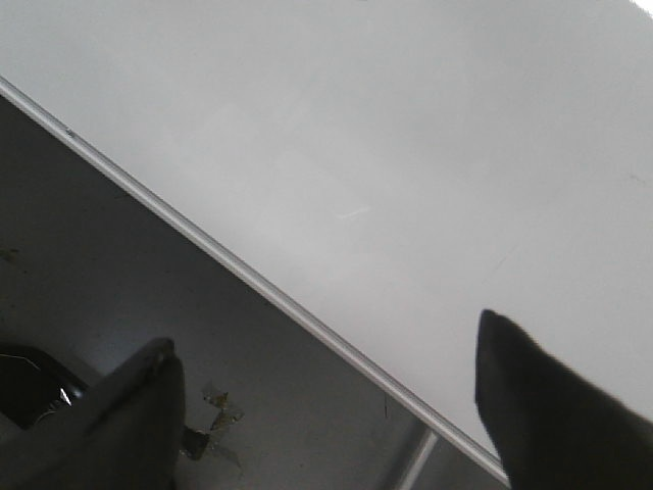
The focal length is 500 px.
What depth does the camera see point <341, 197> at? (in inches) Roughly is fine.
about 15 inches
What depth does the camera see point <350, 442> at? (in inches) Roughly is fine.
about 43 inches
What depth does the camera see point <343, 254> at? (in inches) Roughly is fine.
about 16 inches
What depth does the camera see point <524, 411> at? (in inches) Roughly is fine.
about 4 inches
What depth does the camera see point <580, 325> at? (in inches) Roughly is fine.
about 14 inches
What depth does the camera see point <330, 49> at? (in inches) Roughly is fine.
about 13 inches
